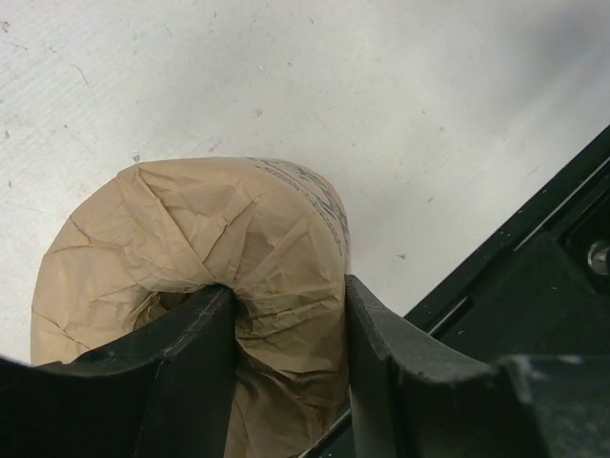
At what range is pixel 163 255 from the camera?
11.8 cm

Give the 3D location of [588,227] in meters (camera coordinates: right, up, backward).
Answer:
(0.242, 0.001, -0.347)

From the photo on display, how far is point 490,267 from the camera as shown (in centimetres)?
34.2

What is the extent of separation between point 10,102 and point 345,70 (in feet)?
0.78

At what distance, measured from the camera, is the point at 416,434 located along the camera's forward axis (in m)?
0.06

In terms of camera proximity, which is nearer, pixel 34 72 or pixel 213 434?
pixel 213 434

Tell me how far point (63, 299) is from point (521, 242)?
0.34 meters

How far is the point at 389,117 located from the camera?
0.32m

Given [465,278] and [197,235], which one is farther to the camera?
[465,278]

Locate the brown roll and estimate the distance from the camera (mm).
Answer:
(191, 229), 118 mm

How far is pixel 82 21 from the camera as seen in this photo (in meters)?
0.29

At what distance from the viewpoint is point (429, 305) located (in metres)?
0.33

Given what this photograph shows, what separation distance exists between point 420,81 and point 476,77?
0.05 metres

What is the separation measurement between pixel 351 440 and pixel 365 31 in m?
0.32

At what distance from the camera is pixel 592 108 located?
1.156ft

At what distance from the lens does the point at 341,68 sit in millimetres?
318

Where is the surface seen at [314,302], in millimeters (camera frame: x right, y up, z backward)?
(3, -22, -120)

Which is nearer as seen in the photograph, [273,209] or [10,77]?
[273,209]
